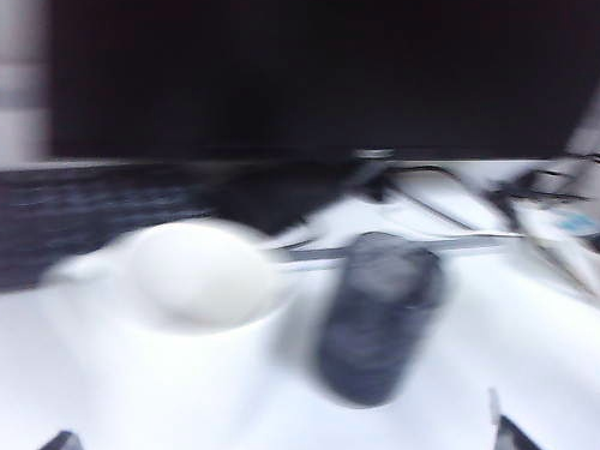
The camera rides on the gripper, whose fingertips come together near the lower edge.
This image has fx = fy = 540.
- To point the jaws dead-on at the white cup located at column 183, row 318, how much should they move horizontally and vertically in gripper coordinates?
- Shift 8.2 cm to the left and 12.4 cm down.
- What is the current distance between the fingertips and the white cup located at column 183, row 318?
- The white cup located at column 183, row 318 is 23.8 cm away.
